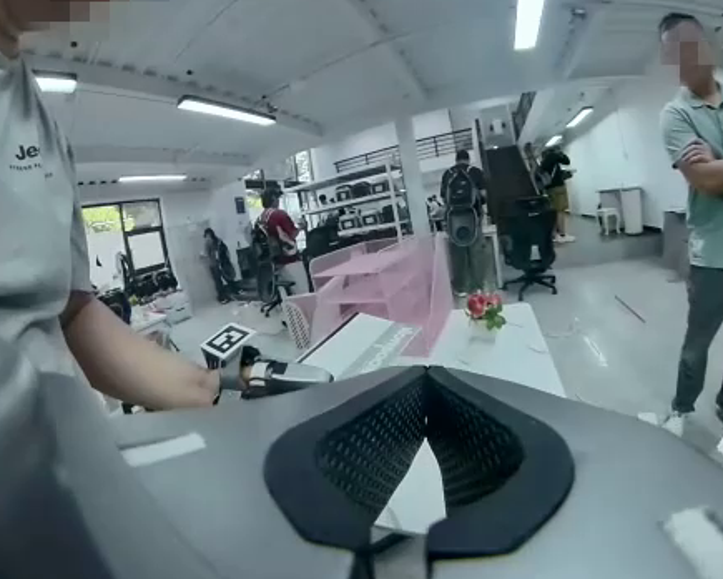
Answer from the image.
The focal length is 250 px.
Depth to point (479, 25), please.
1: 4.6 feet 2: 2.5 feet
1
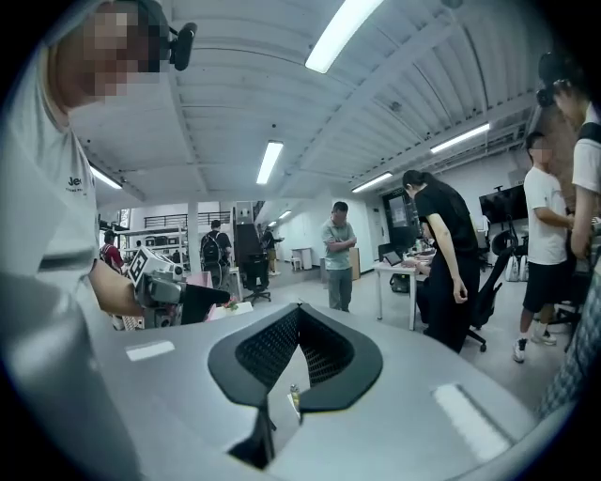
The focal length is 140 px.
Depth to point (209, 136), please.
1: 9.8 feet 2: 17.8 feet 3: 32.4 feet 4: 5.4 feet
4
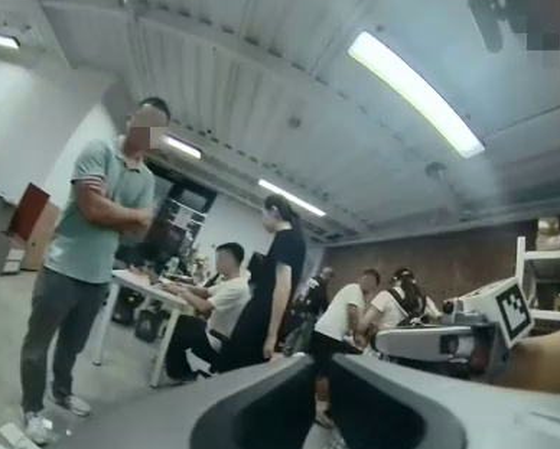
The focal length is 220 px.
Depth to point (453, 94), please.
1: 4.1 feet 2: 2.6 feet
1
